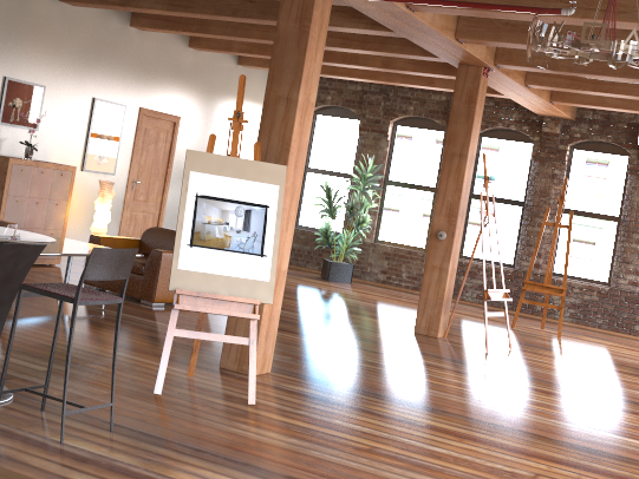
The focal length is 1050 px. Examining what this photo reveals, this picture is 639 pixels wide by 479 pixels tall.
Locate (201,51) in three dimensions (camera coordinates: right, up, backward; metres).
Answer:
(-1.74, 2.78, -15.26)

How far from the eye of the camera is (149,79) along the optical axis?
1421cm

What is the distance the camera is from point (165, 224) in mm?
15241

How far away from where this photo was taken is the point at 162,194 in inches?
593

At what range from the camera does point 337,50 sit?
41.2 feet

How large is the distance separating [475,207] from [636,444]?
30.5 feet

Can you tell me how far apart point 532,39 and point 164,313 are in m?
5.73

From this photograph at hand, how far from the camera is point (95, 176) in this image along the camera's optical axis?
13.5m

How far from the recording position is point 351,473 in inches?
220

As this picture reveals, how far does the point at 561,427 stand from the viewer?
783 centimetres

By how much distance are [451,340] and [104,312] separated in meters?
4.11

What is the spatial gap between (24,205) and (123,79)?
268cm

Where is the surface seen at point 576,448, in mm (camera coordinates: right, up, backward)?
(1736, -1409, -7176)

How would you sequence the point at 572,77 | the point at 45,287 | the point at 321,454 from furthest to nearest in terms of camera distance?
the point at 572,77, the point at 321,454, the point at 45,287

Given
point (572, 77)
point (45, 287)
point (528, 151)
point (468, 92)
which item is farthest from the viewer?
point (528, 151)

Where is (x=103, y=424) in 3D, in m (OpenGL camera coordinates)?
(-1.17, -1.00, -5.73)

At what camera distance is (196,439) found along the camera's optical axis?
5.74 m

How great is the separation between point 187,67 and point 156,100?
2.81ft

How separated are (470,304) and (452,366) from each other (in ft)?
22.1

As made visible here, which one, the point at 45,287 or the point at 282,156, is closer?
the point at 45,287

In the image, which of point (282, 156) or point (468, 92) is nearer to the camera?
point (282, 156)

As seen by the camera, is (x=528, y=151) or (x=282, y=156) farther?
(x=528, y=151)

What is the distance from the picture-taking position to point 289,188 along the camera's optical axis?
7772 millimetres
